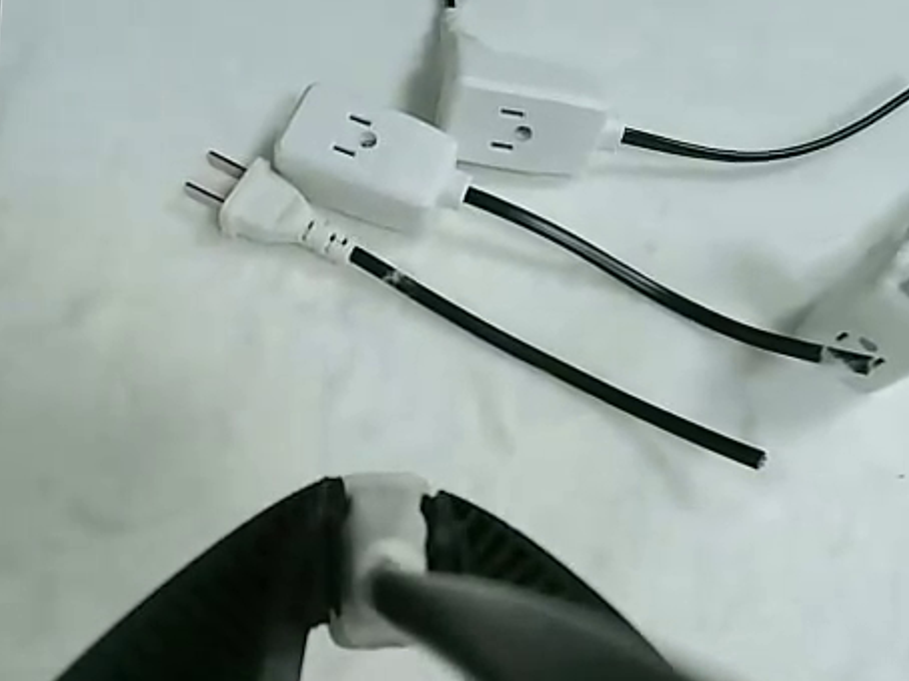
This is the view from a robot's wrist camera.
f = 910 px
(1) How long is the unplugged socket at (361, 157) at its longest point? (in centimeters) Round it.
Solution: About 5 centimeters
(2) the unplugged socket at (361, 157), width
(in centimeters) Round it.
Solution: About 3 centimeters
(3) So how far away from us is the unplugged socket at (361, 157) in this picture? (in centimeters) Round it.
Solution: About 26 centimeters
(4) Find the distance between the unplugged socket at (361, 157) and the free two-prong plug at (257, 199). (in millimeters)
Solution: About 32 millimeters
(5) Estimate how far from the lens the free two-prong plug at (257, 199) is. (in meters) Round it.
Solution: About 0.26 meters
